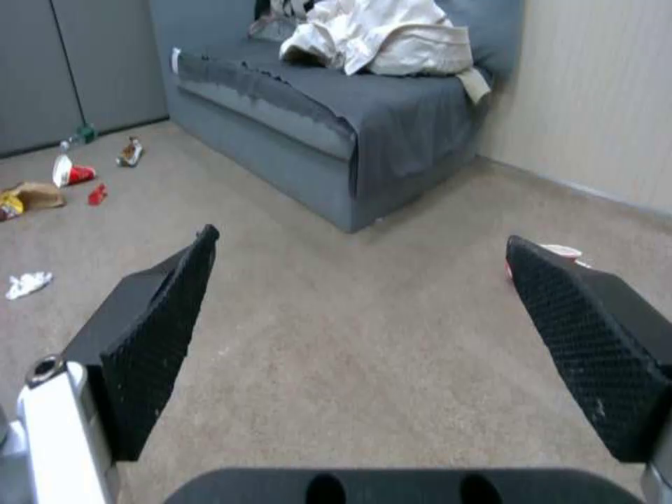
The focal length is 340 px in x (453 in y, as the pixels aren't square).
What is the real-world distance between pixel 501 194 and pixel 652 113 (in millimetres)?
438

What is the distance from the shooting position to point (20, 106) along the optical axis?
4.717ft

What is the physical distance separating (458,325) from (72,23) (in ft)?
5.922

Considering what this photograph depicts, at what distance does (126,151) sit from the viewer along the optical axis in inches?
55.88

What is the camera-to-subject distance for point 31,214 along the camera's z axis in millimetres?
1100

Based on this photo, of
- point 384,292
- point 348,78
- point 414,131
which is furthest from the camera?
point 348,78

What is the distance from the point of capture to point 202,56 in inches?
51.30

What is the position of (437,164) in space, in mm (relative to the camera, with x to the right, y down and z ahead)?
(343, -233, 1182)

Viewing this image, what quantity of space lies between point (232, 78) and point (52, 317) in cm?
75.3

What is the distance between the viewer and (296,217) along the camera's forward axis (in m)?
1.067

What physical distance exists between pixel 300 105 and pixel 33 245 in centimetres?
82.0

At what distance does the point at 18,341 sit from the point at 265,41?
1.293 meters

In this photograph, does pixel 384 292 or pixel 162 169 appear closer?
pixel 384 292

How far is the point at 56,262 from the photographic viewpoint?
90.6 centimetres

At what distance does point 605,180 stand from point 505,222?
415 millimetres

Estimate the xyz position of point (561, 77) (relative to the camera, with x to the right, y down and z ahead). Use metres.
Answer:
(0.752, -0.448, 1.140)

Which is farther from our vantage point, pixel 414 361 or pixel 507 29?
pixel 507 29

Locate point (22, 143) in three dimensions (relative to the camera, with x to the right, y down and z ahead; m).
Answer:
(-1.377, -0.365, 1.479)

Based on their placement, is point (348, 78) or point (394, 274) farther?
point (348, 78)

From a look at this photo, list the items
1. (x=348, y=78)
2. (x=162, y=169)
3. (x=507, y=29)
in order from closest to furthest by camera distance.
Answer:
(x=348, y=78)
(x=507, y=29)
(x=162, y=169)

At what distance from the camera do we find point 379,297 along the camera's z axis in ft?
2.602

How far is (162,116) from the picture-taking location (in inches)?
71.16

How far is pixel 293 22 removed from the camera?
1.636 meters
